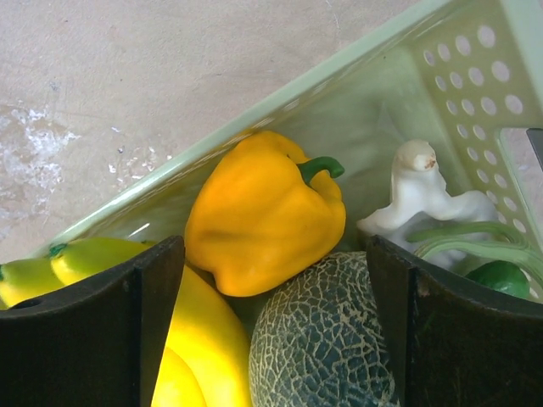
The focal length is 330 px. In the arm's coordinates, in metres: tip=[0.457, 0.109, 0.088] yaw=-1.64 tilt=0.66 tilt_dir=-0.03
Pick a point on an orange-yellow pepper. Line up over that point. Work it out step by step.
Orange-yellow pepper: at (266, 218)
Where the gripper would land: (274, 241)
Error right in the picture ≈ -0.004 m
Error up in the picture ≈ 0.011 m
Picture right, in the arm's axes = (cos(yaw), sin(yaw)) = (cos(-1.64), sin(-1.64)) = (-0.069, -0.998)
Picture up, in the arm's axes = (-sin(yaw), cos(yaw)) = (0.998, -0.069)
Move = error right × picture right + error up × picture up = -0.004 × (-0.069, -0.998) + 0.011 × (0.998, -0.069) = (0.011, 0.003) m
Target = tip + move = (0.457, 0.109) + (0.011, 0.003) = (0.468, 0.112) m
Distance to move = √(0.011² + 0.003²) = 0.011 m
Already lined up (within 0.02 m)? 0.011 < 0.02, so yes
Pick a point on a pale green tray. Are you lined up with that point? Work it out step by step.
Pale green tray: at (405, 82)
Where the gripper would land: (274, 241)
Error right in the picture ≈ 0.075 m
Error up in the picture ≈ 0.076 m
Picture right, in the arm's axes = (cos(yaw), sin(yaw)) = (cos(-1.64), sin(-1.64)) = (-0.069, -0.998)
Picture up, in the arm's axes = (-sin(yaw), cos(yaw)) = (0.998, -0.069)
Move = error right × picture right + error up × picture up = 0.075 × (-0.069, -0.998) + 0.076 × (0.998, -0.069) = (0.071, -0.080) m
Target = tip + move = (0.457, 0.109) + (0.071, -0.080) = (0.528, 0.029) m
Distance to move = √(0.071² + (-0.080)²) = 0.107 m
Lined up (within 0.02 m)? 0.107 ≥ 0.02, so no
